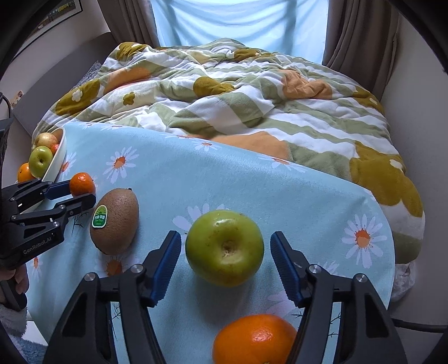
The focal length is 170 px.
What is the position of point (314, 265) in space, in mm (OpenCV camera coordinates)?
(46, 38, 74)

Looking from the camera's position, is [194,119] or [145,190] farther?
[194,119]

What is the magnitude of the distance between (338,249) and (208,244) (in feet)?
0.388

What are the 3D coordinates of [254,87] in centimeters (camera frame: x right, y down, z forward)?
(9.3, -32.2, 46.0)

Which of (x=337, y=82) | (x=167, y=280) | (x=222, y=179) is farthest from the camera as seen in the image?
(x=337, y=82)

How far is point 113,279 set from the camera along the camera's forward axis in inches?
2.54

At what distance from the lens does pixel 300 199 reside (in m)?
0.151

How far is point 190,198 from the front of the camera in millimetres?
160

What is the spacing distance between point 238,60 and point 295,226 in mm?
916

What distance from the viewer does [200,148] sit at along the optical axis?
0.621 feet

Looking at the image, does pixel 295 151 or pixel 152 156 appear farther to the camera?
pixel 295 151

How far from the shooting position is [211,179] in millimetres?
168

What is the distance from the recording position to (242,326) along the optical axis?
8.2cm

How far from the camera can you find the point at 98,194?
17.2cm

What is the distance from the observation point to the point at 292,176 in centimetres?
16.2

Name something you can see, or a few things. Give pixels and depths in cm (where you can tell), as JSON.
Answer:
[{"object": "green apple", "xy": [224, 247], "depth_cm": 9.4}, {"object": "orange", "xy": [253, 340]}]

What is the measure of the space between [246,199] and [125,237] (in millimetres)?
112

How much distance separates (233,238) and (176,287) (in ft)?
0.244
